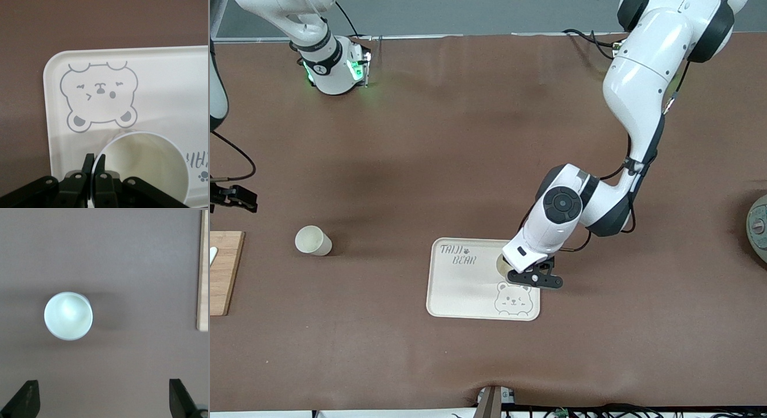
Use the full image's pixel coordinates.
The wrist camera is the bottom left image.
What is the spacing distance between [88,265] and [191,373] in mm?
302

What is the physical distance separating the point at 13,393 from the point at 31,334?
5.21 inches

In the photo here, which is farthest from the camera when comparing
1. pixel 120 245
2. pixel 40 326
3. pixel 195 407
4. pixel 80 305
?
pixel 40 326

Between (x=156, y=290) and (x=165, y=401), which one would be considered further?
(x=165, y=401)

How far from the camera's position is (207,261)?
0.395 m

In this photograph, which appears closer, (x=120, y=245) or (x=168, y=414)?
(x=120, y=245)

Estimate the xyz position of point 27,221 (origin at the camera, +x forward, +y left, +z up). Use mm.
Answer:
(405, 141, 171)

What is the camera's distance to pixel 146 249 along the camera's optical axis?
0.407 m

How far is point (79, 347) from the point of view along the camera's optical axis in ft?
1.471

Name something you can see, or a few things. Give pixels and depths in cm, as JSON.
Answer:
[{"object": "cup", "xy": [68, 315], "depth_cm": 38.5}]

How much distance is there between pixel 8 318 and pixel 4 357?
0.258ft

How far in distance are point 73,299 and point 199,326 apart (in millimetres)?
247

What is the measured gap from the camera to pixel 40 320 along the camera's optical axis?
1.444 ft

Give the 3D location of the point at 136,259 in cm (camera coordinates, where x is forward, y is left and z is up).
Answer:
(41.1, -6.2, 10.3)

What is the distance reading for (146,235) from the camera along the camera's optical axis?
0.402m

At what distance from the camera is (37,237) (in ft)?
1.344

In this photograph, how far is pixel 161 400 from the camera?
1.523ft

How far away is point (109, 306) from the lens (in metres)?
0.430
